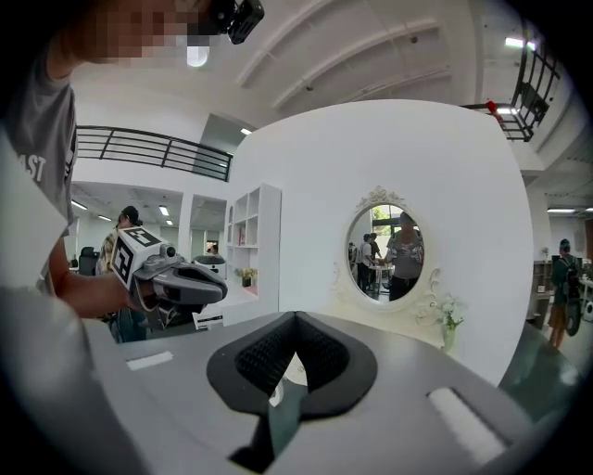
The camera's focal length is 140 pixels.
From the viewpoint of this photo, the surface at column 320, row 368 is 7.3 cm away.
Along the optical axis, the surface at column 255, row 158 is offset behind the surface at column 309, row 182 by 89.8 cm.
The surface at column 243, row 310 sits 115.9 cm from the camera.
